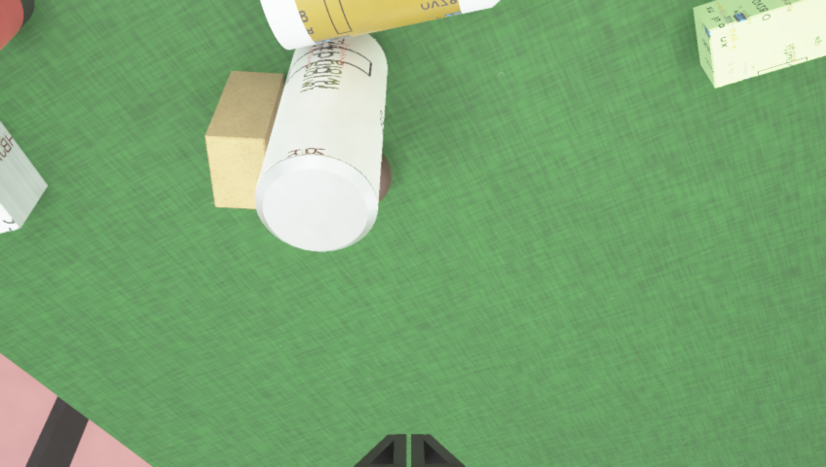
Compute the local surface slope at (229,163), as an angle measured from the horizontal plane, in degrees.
0
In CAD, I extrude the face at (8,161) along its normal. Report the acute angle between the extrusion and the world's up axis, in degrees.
90
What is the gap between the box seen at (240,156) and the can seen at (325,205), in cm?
0.7
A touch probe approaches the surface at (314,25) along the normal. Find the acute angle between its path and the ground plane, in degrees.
67
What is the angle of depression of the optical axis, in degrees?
50
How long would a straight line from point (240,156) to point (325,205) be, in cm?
8.5
